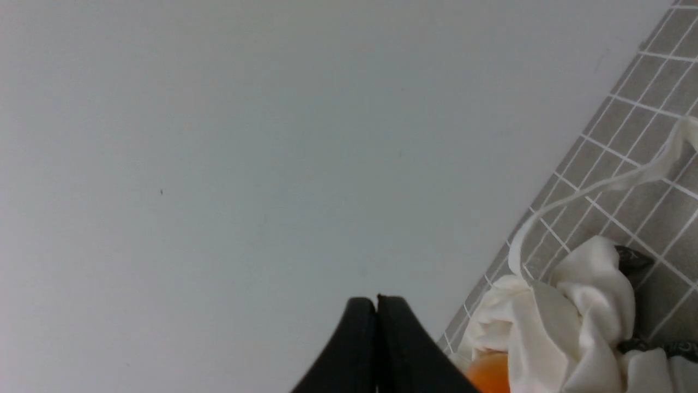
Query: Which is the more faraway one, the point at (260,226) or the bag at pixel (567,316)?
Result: the point at (260,226)
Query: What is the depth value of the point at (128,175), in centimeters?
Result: approximately 54.1cm
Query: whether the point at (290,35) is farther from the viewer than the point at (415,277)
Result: no
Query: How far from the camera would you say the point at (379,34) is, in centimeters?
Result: approximately 50.8cm
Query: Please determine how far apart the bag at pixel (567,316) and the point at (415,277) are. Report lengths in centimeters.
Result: approximately 28.6cm
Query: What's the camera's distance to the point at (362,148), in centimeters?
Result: approximately 56.0cm
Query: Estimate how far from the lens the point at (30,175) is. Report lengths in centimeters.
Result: approximately 52.7cm
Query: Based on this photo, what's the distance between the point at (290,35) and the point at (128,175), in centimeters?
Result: approximately 23.2cm
